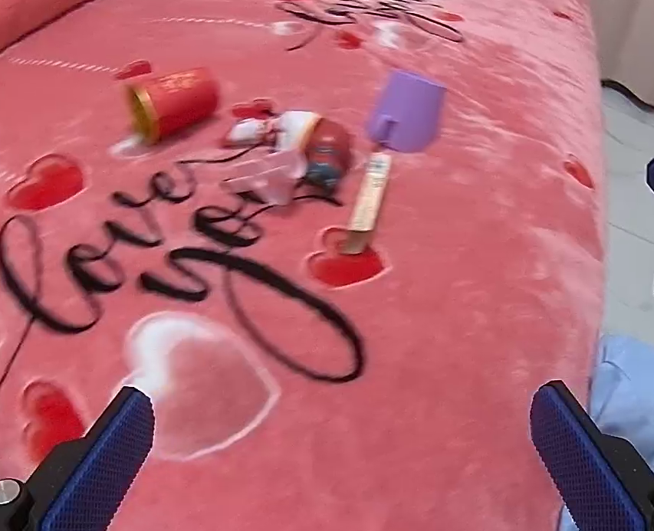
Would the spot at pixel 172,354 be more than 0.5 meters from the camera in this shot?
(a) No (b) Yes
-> a
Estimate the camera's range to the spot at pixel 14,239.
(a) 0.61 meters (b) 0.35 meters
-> b
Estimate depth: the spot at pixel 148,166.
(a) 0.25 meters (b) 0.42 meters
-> b
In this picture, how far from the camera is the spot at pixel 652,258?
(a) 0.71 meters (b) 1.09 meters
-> b
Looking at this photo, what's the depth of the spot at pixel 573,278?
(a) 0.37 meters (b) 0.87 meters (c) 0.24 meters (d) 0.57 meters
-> a
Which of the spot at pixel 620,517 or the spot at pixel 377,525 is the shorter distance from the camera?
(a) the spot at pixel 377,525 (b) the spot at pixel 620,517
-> b
